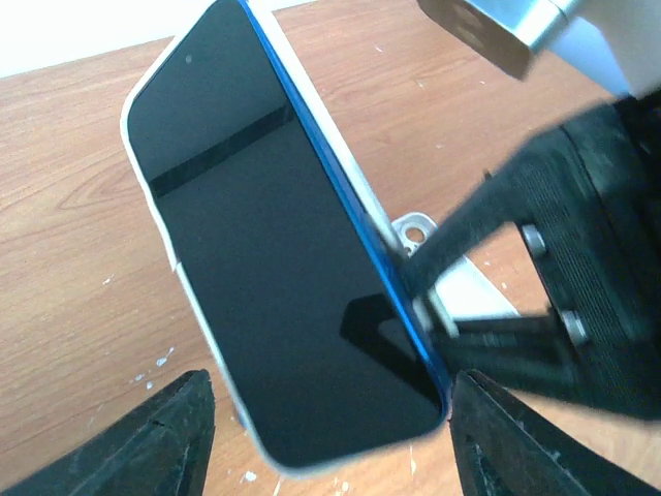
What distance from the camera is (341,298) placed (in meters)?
0.118

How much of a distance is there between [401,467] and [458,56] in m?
0.463

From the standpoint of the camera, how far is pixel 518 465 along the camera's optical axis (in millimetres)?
67

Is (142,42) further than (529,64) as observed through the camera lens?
Yes

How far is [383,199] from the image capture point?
0.365 metres

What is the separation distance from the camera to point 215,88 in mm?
135

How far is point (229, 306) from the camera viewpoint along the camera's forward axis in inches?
5.55

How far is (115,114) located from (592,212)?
0.430m

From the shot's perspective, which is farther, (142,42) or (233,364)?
(142,42)

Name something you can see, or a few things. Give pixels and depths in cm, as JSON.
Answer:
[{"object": "pale phone case", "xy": [339, 155], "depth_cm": 12.1}]

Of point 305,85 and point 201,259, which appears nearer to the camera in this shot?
point 305,85

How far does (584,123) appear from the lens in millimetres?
80

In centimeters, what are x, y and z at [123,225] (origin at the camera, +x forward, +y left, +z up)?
(33.0, 16.7, 1.9)

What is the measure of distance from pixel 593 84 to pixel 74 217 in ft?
1.916

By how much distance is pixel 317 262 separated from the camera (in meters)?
0.121

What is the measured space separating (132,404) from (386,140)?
0.317m

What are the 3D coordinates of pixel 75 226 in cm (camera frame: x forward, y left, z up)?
(32.6, 20.4, 1.8)

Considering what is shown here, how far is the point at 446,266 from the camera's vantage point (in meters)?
0.103
